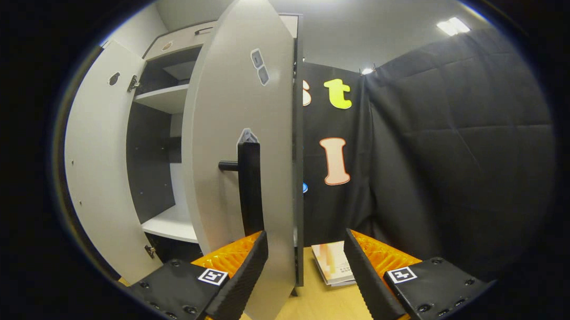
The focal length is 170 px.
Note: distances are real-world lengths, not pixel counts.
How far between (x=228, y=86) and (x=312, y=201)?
0.886 m

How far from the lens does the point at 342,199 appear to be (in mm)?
992

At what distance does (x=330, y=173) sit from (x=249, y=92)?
0.859 metres

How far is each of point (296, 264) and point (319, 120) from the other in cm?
89.7

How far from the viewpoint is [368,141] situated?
1.053m

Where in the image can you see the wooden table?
(324, 310)

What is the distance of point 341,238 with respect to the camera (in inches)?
39.07

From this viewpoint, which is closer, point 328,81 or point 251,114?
point 251,114

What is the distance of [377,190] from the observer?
93.8 cm

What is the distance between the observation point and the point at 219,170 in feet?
0.557

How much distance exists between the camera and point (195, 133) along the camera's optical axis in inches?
5.46

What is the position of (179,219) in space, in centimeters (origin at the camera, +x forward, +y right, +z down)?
(49.4, -39.6, 24.1)

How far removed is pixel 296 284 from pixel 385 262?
1.588ft

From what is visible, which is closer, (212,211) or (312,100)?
(212,211)

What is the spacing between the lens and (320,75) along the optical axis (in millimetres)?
1072

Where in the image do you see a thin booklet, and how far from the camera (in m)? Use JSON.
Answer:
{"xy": [334, 269], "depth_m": 0.502}

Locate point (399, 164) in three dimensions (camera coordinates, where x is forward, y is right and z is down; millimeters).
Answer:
(807, 664, 30)

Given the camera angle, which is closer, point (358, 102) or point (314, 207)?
point (314, 207)

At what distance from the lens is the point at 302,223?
0.376 metres
